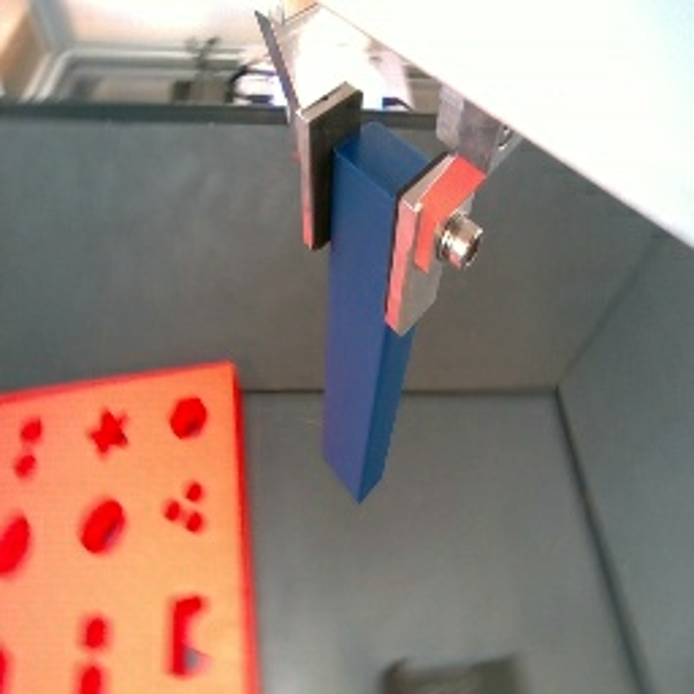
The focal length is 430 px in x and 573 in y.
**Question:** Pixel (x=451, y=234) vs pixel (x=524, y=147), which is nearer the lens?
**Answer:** Pixel (x=451, y=234).

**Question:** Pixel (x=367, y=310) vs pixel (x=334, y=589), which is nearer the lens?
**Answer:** Pixel (x=367, y=310).

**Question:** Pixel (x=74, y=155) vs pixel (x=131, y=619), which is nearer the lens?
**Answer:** Pixel (x=131, y=619).

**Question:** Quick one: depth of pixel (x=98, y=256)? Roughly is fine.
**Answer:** 429mm.

